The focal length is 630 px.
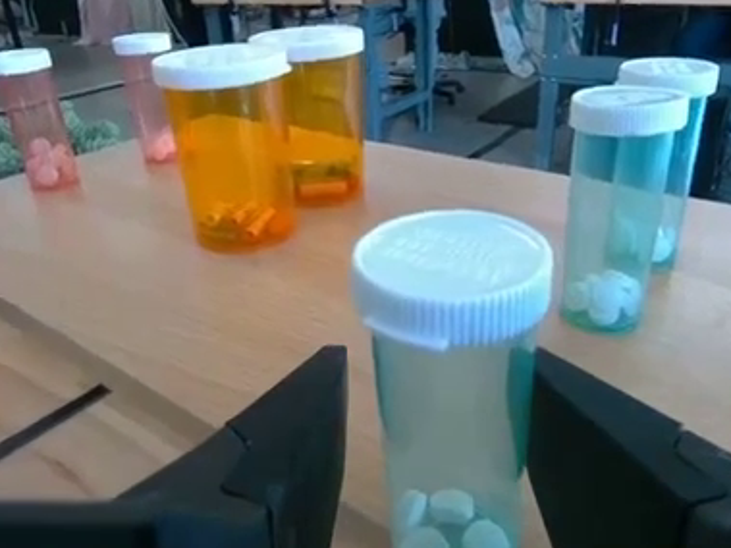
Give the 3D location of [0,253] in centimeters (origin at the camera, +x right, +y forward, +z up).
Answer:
(-13.7, 23.6, 0.8)

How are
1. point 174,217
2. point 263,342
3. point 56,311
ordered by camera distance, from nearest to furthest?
point 263,342 → point 56,311 → point 174,217

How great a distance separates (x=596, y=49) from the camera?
311.3 centimetres

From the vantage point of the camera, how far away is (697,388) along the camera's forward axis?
146mm

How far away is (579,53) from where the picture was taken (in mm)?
3232

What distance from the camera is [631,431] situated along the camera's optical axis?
0.07 meters

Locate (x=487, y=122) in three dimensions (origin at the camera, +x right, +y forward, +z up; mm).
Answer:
(753, 3822, 936)

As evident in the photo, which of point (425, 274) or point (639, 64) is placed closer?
point (425, 274)

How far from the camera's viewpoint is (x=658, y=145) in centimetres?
15.0

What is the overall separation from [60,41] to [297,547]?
6.04 m

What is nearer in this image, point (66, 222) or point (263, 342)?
point (263, 342)

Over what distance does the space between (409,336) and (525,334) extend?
16 mm

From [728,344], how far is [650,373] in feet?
0.09

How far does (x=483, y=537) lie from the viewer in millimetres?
99

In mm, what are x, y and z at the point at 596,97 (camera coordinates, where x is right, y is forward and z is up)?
(59, 155, 45)

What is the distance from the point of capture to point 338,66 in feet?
0.79

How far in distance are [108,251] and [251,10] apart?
368.3 centimetres

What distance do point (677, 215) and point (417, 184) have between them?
0.370 feet

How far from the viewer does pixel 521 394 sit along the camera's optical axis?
89mm

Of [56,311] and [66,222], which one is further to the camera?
[66,222]

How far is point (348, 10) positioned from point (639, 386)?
11.706ft

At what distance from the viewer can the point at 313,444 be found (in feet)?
0.25

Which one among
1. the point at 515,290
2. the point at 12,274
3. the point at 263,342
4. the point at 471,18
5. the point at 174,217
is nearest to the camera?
the point at 515,290
